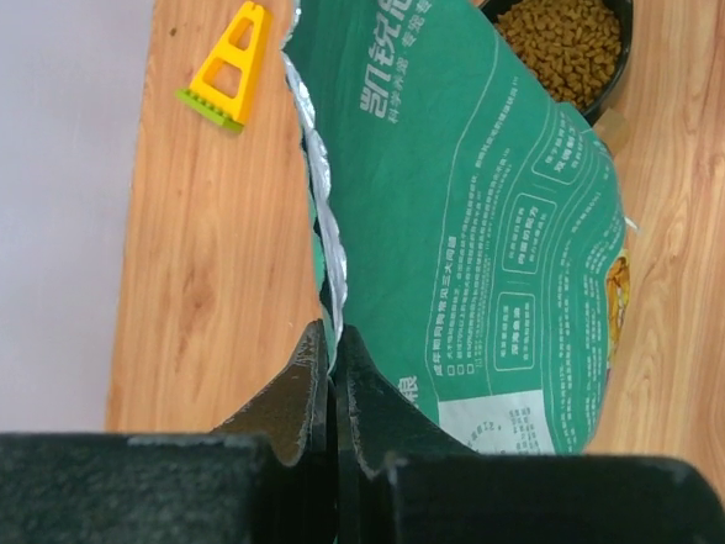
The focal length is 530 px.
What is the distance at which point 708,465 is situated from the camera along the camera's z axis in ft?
1.236

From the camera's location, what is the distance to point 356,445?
0.070 m

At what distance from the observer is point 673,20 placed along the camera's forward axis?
399 millimetres

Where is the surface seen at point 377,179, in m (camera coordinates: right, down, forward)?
(0.004, -0.026, 0.150)

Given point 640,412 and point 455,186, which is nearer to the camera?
point 455,186

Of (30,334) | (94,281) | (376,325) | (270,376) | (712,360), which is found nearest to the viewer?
(376,325)

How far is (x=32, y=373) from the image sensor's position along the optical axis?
24.37 inches

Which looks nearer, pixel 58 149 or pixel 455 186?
pixel 455 186

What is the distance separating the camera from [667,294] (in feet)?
1.291

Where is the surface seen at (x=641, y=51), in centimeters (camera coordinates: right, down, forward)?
(21.0, -16.7, 40.9)

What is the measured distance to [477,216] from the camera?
0.185 metres

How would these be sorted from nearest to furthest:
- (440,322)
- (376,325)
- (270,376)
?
(376,325), (440,322), (270,376)

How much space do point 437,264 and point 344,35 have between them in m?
0.076

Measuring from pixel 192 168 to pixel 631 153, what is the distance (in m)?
0.476

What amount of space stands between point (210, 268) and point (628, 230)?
437 millimetres

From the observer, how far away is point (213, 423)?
60.8cm

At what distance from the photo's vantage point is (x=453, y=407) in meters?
0.179

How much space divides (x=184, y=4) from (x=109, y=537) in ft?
2.499

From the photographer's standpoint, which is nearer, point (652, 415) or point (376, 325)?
point (376, 325)

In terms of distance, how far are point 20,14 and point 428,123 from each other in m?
0.608

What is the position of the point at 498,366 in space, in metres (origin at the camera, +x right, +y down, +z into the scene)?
(0.050, 0.035, 0.199)

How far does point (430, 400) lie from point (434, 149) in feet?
0.258

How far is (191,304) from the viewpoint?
0.634m
